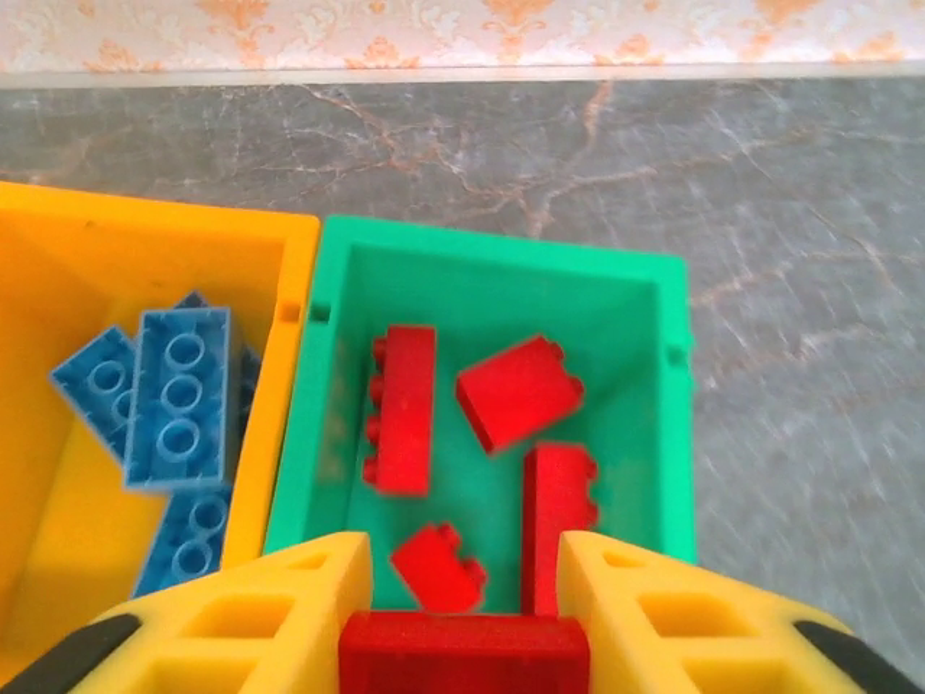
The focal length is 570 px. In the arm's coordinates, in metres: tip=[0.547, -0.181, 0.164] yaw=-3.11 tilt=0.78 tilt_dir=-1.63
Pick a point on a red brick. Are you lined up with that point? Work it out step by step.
Red brick: pixel (463, 655)
Going straight down, the gripper lands at: (439, 550)
Gap right in the picture ~ -0.001 m
Gap up in the picture ~ -0.012 m
Picture right, in the arm's axes = (cos(yaw), sin(yaw)) = (cos(-3.11), sin(-3.11)) = (-1.000, -0.032)
Picture up, in the arm's axes = (-sin(yaw), cos(yaw)) = (0.032, -1.000)
Move = gap right * picture right + gap up * picture up = -0.001 * (-1.000, -0.032) + (-0.012) * (0.032, -1.000) = (0.001, 0.012) m
Goal = tip + move = (0.547, -0.181) + (0.001, 0.012) = (0.548, -0.169) m
Length of the move = sqrt(0.001**2 + 0.012**2) = 0.012 m
Lined up (within 0.02 m)? 0.012 < 0.02, so yes
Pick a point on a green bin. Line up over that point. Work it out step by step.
Green bin: pixel (500, 240)
Going straight down, the gripper lands at: (439, 550)
Gap right in the picture ~ 0.018 m
Gap up in the picture ~ 0.095 m
Picture right, in the arm's axes = (cos(yaw), sin(yaw)) = (cos(-3.11), sin(-3.11)) = (-1.000, -0.032)
Picture up, in the arm's axes = (-sin(yaw), cos(yaw)) = (0.032, -1.000)
Move = gap right * picture right + gap up * picture up = 0.018 * (-1.000, -0.032) + 0.095 * (0.032, -1.000) = (-0.015, -0.096) m
Goal = tip + move = (0.547, -0.181) + (-0.015, -0.096) = (0.532, -0.277) m
Length of the move = sqrt((-0.015)**2 + (-0.096)**2) = 0.097 m
Lined up before the move (within 0.02 m)? 0.097 >= 0.02, so no
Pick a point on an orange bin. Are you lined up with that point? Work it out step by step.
Orange bin: pixel (146, 220)
Going straight down, the gripper lands at: (439, 550)
Gap right in the picture ~ -0.098 m
Gap up in the picture ~ 0.102 m
Picture right, in the arm's axes = (cos(yaw), sin(yaw)) = (cos(-3.11), sin(-3.11)) = (-1.000, -0.032)
Picture up, in the arm's axes = (-sin(yaw), cos(yaw)) = (0.032, -1.000)
Move = gap right * picture right + gap up * picture up = -0.098 * (-1.000, -0.032) + 0.102 * (0.032, -1.000) = (0.101, -0.099) m
Goal = tip + move = (0.547, -0.181) + (0.101, -0.099) = (0.648, -0.280) m
Length of the move = sqrt(0.101**2 + (-0.099)**2) = 0.141 m
Lined up (within 0.02 m)? 0.141 >= 0.02, so no
